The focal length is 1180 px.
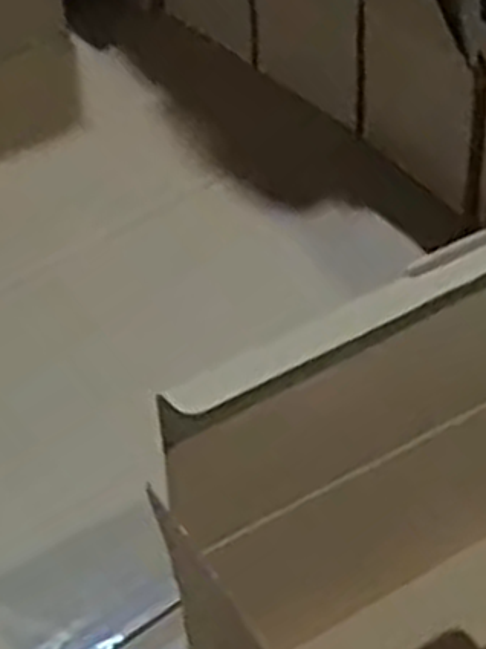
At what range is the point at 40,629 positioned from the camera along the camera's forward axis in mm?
483

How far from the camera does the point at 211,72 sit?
730mm

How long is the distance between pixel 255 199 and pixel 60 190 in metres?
0.110

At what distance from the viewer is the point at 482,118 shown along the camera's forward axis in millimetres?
605

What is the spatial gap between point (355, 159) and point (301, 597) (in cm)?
33.3

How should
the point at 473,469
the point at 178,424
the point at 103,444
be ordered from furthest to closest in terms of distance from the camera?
the point at 103,444 → the point at 473,469 → the point at 178,424

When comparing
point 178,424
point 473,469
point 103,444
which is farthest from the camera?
point 103,444

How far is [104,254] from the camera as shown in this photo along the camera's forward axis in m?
0.639

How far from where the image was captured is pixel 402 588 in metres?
0.483

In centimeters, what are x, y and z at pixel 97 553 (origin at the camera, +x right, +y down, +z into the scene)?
(-6.2, 9.8, 51.2)

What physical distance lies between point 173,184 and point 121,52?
0.127 m

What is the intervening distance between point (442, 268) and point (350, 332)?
39mm

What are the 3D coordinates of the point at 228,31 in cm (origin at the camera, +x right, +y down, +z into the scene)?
(-1.0, -22.6, 92.7)

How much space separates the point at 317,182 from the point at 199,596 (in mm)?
377

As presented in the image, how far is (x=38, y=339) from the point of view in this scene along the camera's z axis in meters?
0.651

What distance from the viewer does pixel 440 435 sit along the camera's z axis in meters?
0.428

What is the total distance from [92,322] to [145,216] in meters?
0.064

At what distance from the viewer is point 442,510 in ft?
1.506

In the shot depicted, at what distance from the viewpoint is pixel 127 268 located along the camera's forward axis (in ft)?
2.098

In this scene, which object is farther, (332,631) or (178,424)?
(332,631)

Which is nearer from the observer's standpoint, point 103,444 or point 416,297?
point 416,297

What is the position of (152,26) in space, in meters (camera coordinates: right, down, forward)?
(-0.056, -0.186, 0.756)
